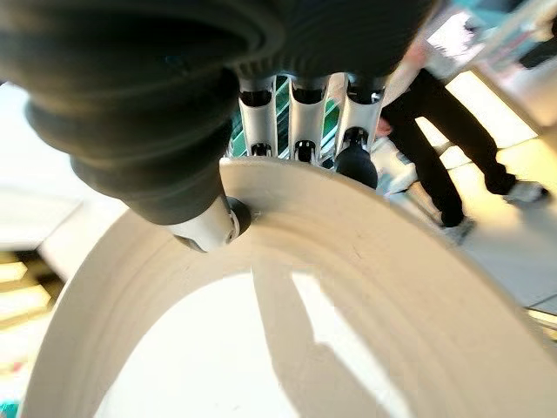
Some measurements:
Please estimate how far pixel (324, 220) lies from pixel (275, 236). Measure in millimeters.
It comes to 29 mm.
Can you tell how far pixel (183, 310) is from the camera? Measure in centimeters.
It's 16 cm away.
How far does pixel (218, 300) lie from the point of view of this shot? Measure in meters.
Around 0.15 m.
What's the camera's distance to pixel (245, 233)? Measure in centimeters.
13 cm.
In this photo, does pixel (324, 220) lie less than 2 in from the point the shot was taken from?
No
